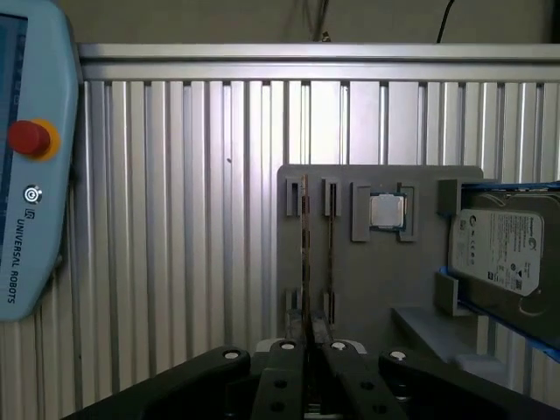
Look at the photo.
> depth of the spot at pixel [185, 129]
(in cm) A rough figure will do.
roughly 35 cm
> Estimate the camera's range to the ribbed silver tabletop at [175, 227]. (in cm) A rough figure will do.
roughly 35 cm
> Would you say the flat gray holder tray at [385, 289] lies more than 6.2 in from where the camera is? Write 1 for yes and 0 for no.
1
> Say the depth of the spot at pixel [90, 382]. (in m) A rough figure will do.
roughly 0.36 m
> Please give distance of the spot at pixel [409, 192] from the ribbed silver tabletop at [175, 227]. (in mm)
roughly 234 mm
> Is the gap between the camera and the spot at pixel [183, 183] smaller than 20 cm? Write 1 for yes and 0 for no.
0
